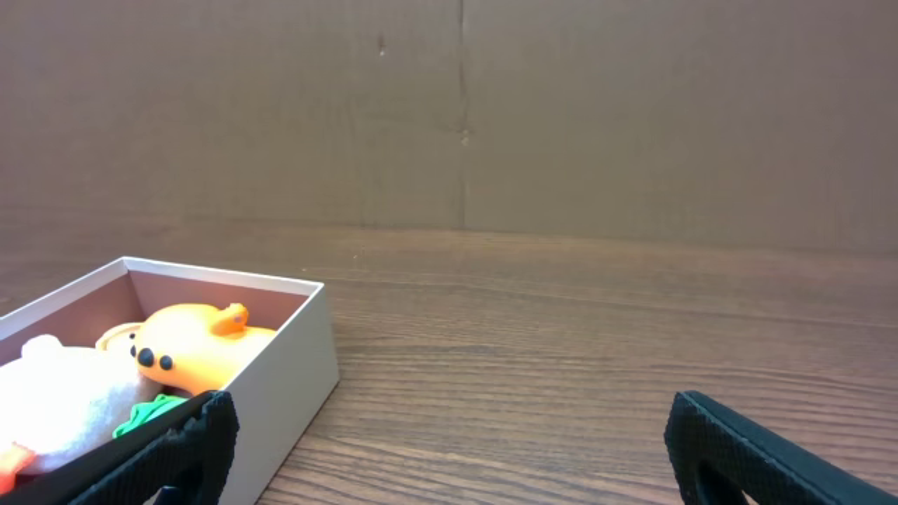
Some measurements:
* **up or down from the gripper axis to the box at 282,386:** down
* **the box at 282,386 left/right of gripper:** left
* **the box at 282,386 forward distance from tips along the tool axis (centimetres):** 15.4
